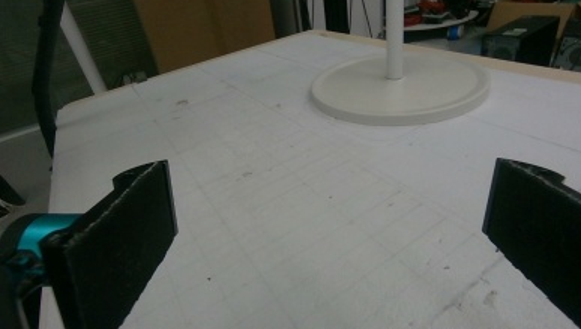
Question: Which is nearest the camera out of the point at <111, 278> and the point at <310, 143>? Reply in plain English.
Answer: The nearer one is the point at <111, 278>.

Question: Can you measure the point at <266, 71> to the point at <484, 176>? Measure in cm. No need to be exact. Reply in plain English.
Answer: Estimated: 39 centimeters.

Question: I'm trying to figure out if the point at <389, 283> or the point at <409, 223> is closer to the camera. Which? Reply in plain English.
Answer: The point at <389, 283> is in front.

